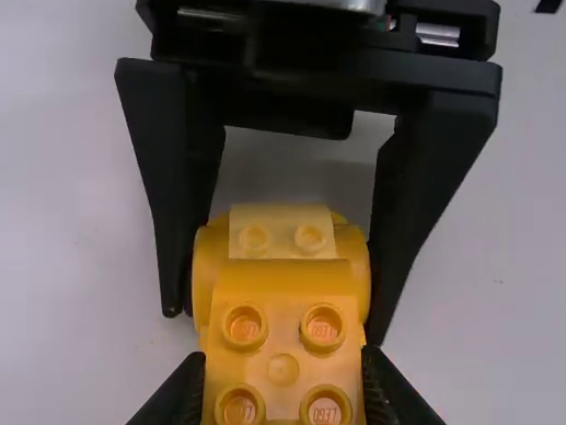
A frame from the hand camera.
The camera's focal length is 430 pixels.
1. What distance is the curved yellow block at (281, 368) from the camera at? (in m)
Relative to the camera, the curved yellow block at (281, 368) sits at a depth of 0.086 m.
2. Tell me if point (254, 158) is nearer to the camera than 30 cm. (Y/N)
Y
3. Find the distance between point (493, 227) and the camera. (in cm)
Seen from the camera, point (493, 227) lies at a depth of 17.9 cm.
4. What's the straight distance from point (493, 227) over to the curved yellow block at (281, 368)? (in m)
Between point (493, 227) and the curved yellow block at (281, 368), the distance is 0.131 m.
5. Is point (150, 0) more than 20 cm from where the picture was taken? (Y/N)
N
